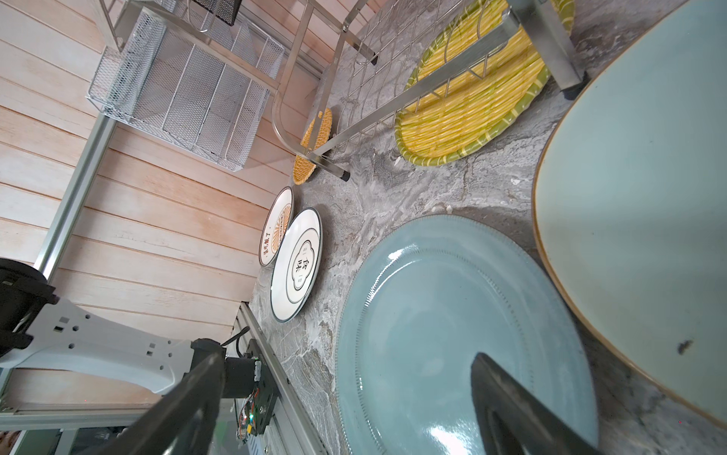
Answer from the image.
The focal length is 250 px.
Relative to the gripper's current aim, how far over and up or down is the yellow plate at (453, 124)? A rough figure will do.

Getting the TCP in line with the yellow plate at (453, 124) takes 113 millimetres to the right and 55 millimetres up.

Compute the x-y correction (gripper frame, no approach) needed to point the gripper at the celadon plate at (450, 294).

The in-plane displacement from the gripper axis to the celadon plate at (450, 294) amounts to 88 millimetres to the right and 55 millimetres down.

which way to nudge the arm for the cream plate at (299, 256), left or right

Relative to my fingers, the cream plate at (299, 256) is on my left.

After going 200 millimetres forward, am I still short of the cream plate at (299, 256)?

Yes.

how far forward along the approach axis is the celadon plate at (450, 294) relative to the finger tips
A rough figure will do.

The celadon plate at (450, 294) lies ahead of the gripper tips, along the gripper axis, by 98 millimetres.

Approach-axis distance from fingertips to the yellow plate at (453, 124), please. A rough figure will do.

The approach depth from the fingertips to the yellow plate at (453, 124) is about 211 millimetres.

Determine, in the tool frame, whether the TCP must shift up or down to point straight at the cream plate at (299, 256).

In the gripper's frame, the vertical direction toward the cream plate at (299, 256) is down.

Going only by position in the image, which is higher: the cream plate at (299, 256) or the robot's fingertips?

In the image, the cream plate at (299, 256) appears higher than the robot's fingertips.

